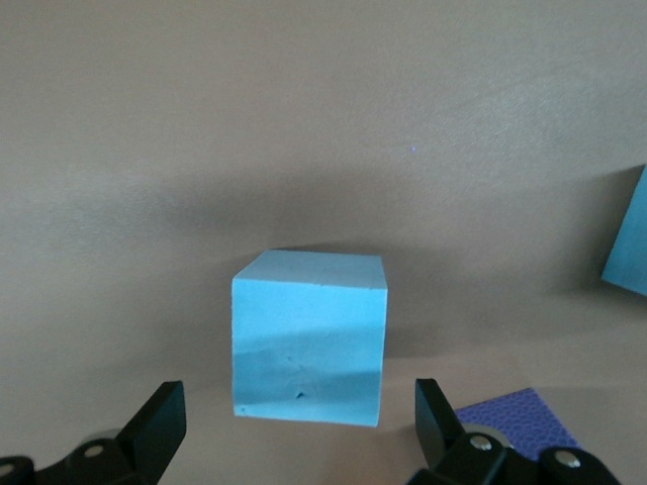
Find: distance between gripper tips and the blue block @ (309, 338). Report lengths in cm. Just the number.
Answer:
3.3
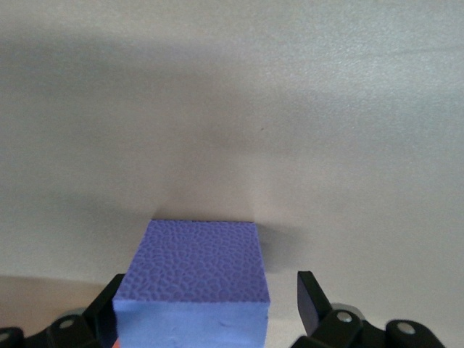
Find: distance between gripper tips and the purple block @ (196, 275). Report lengths in cm. Just the number.
Answer:
4.9
